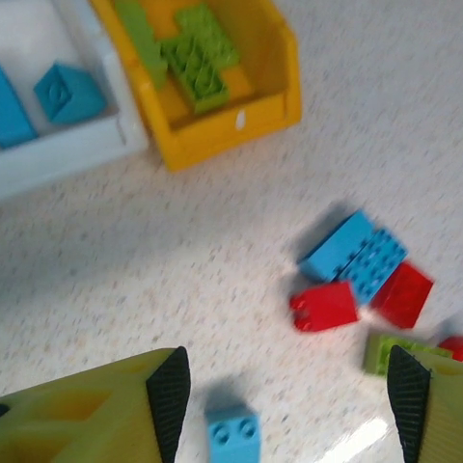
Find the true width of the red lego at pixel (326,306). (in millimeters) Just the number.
31
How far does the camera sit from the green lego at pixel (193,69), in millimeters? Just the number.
309
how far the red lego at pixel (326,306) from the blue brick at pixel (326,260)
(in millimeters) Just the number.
34
